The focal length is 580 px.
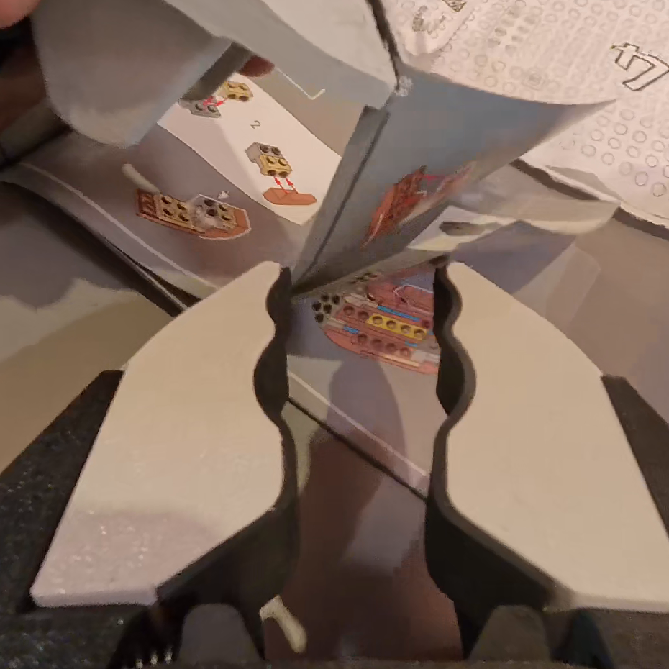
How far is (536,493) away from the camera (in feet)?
0.24

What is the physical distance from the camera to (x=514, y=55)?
0.871ft

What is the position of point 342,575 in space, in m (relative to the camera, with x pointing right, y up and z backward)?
(0.003, -0.064, -0.159)

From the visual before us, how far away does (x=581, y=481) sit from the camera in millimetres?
75

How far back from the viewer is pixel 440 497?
0.241 feet

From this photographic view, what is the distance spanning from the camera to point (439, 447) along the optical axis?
0.265ft

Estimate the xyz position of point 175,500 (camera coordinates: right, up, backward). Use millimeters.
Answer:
(-19, -20, -74)

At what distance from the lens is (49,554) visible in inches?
2.70

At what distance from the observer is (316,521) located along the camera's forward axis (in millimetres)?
164

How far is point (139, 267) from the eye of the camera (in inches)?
7.50

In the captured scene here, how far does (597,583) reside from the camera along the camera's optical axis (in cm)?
6.4
